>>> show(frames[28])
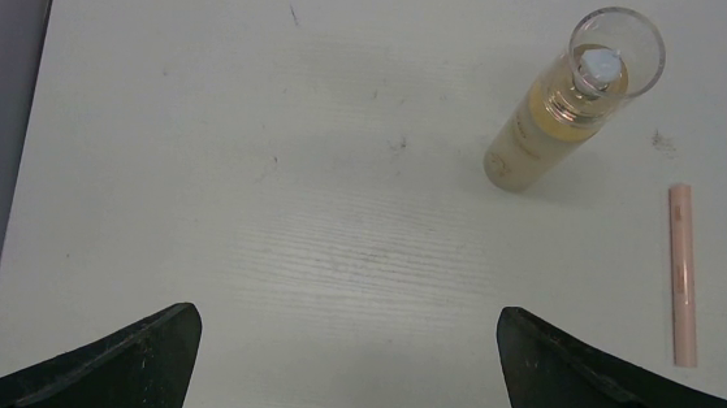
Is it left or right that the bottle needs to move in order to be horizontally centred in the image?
left
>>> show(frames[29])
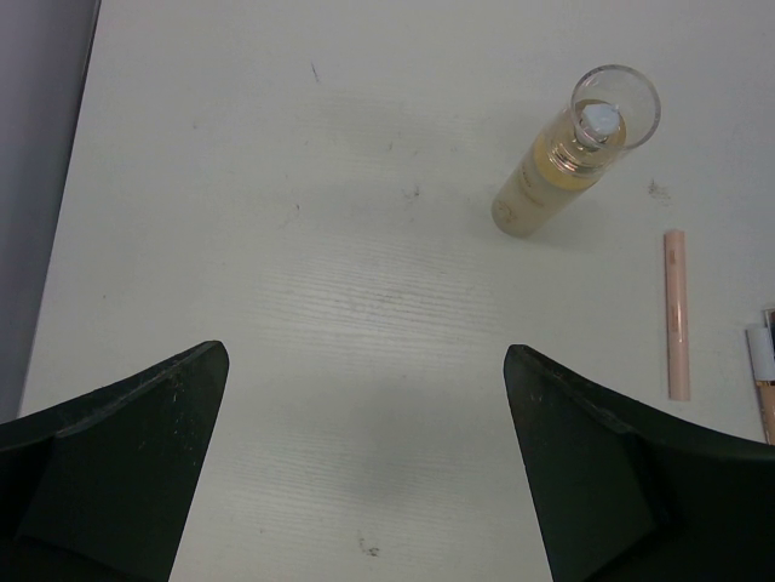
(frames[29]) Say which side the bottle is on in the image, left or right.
right
